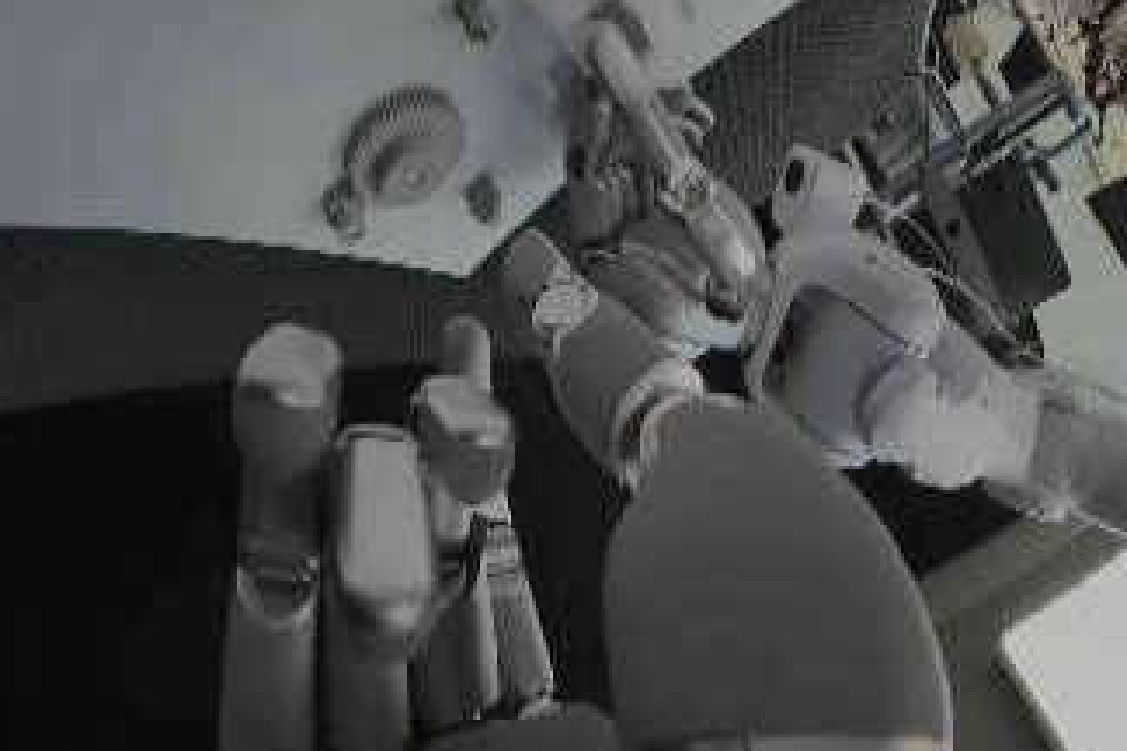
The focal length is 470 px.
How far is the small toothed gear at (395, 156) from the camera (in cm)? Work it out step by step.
Real size ≈ 5.3 cm
Edge pixels: (361, 191), (450, 102)
Size in pixels = √((450 - 361)² + (191 - 102)²) = 126 px
Distance from the camera = focal length × real size / size in pixels = 470 × 5.3 / 126 = 19.8 cm
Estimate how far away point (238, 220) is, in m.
0.185
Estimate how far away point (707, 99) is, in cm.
31.3
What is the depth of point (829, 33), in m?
0.289
